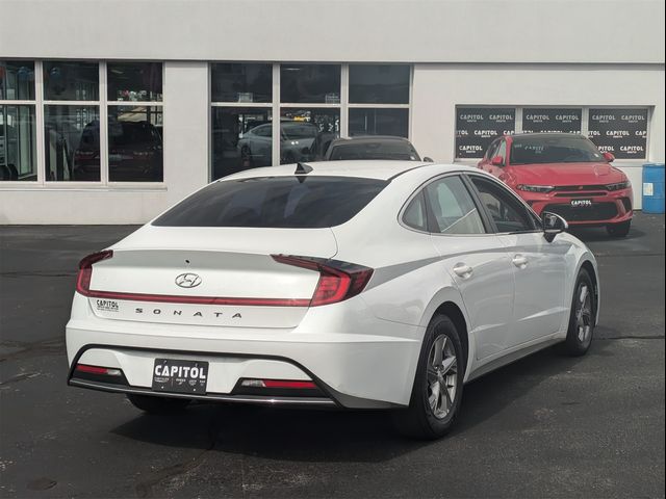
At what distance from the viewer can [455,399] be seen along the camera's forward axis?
17.5ft

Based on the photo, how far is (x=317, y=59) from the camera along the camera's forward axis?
1869cm

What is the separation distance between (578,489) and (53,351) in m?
4.60

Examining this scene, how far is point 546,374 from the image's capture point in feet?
21.7

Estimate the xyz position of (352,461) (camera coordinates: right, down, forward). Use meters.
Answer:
(0.10, 1.07, 4.86)

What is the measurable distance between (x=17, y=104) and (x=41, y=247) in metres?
5.27

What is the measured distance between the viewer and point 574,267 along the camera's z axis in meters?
7.00

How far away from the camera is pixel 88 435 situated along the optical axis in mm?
5395

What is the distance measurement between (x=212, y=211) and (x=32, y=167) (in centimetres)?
1449

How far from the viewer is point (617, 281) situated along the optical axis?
1099cm

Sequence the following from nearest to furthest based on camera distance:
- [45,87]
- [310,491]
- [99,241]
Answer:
[310,491] < [99,241] < [45,87]

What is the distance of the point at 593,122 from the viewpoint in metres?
19.6

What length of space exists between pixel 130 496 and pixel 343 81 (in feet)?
50.4

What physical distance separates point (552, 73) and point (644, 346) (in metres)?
12.6

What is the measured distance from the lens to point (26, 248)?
14.6m

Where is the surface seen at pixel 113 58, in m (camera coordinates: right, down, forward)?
(-4.23, -3.68, 18.50)

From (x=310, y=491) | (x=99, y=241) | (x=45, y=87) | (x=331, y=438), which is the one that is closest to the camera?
(x=310, y=491)

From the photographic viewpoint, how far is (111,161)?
1902cm

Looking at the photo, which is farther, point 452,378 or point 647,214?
point 647,214

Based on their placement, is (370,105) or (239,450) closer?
(239,450)

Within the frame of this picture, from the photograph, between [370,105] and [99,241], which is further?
[370,105]

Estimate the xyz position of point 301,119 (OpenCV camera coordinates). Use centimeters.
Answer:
(-64, -262, 1927)

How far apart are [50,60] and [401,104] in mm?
6937
